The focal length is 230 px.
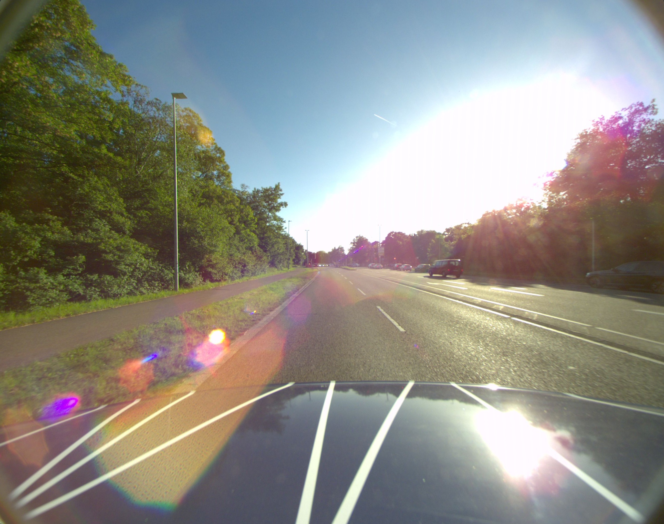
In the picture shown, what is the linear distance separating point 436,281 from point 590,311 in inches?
466

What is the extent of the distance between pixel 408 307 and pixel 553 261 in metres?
28.2

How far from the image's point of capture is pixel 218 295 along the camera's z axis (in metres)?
12.6

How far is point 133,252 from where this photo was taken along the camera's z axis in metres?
9.71

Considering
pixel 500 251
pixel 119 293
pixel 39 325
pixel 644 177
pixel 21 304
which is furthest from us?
pixel 500 251

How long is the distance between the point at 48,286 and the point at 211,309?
463 cm

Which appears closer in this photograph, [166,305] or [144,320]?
[144,320]

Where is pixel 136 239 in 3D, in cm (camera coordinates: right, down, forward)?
(-1086, -138, 1289)

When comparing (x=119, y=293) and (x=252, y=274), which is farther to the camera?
(x=252, y=274)

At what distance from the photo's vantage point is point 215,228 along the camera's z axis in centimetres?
1669

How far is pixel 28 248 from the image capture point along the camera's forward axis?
7091 mm

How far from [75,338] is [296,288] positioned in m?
10.2

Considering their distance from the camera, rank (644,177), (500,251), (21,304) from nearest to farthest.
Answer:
(21,304)
(644,177)
(500,251)

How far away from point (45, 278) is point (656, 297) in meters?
25.0

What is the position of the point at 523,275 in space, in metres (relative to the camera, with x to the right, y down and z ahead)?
(23.99, 1.34, 29.40)

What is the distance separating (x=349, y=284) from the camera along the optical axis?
17.4 meters

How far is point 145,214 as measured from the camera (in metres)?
11.7

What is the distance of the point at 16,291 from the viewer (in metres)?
6.52

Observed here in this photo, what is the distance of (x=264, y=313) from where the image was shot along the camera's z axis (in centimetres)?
779

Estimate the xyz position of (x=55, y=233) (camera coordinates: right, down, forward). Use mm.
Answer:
(-9294, -1048, 7798)

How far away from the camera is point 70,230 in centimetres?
925

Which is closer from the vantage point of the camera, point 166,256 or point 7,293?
point 7,293

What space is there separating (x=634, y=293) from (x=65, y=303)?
25.4 meters
